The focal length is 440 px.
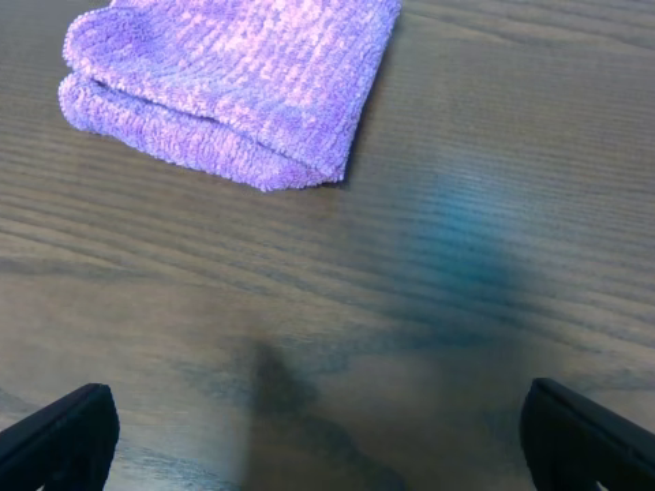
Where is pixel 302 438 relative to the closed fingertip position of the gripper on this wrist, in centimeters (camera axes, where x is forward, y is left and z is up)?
(6.9, 0.5, -3.8)

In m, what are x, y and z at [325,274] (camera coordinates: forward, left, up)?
(0.195, 0.001, -0.013)

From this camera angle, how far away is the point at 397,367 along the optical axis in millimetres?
176

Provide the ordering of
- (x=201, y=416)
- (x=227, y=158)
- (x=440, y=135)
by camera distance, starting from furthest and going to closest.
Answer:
(x=440, y=135)
(x=227, y=158)
(x=201, y=416)

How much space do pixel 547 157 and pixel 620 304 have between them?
78 mm

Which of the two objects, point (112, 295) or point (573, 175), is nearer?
point (112, 295)

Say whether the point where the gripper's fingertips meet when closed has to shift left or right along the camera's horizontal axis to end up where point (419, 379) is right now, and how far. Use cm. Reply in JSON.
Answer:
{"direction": "right", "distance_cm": 4.0}

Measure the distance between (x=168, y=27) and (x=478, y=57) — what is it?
0.174 meters

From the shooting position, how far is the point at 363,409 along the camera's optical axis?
16.9cm

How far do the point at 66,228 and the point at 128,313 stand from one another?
5.9 centimetres

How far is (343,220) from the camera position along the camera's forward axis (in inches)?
8.19

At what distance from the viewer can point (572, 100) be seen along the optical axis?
0.789 feet

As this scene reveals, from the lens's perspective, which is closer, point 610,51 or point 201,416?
point 201,416

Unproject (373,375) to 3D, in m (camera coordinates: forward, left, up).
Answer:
(0.175, -0.018, -0.051)

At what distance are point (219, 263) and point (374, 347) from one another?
7.8cm

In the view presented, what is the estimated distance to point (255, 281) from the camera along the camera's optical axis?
7.64 inches

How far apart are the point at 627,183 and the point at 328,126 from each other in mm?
145

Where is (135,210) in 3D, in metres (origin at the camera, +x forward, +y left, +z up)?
(0.212, 0.094, 0.017)

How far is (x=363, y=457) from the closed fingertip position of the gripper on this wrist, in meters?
0.081

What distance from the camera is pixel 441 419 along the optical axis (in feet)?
0.549

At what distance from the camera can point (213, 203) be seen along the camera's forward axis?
0.700 feet

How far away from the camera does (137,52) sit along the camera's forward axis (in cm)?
22.0

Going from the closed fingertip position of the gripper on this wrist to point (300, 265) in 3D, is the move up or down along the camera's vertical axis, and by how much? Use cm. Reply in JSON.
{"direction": "up", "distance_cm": 2.5}

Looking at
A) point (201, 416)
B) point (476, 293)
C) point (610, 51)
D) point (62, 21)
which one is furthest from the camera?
point (62, 21)

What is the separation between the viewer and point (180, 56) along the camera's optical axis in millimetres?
225

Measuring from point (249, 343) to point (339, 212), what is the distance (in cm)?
7.3
